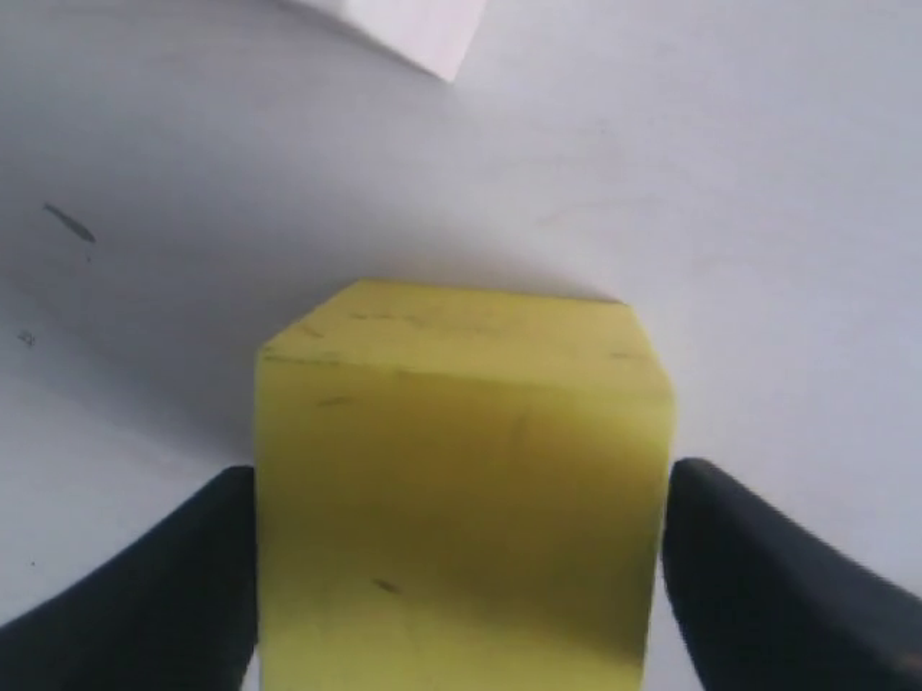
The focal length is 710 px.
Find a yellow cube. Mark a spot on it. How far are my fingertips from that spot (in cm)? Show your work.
Where the fingertips would meet: at (468, 517), depth ≈ 12.0 cm
Yellow cube: at (463, 445), depth ≈ 10.2 cm
Ahead = object depth - fingertip depth = 10.2 - 12.0 = -1.8 cm
Right of the fingertips ≈ -0.1 cm
Down from the fingertips ≈ -1.5 cm
Straight-line distance = √(ahead² + right² + down²) = √((-1.8)² + (-0.1)² + (-1.5)²) = 2.3 cm
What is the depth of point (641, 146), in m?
0.15
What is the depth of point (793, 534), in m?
0.10
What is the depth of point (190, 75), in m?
0.16
